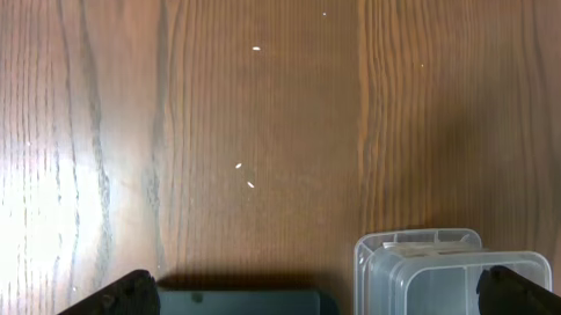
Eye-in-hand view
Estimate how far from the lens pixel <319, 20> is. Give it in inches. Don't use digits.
fifteen inches
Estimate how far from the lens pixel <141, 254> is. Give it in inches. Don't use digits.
fourteen inches
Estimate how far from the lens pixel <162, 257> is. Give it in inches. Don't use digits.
fourteen inches
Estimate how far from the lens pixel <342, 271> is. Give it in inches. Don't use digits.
fifteen inches
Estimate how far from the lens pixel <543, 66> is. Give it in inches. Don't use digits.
sixteen inches
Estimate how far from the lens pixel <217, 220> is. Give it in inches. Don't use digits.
fourteen inches
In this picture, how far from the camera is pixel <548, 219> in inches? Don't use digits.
sixteen inches
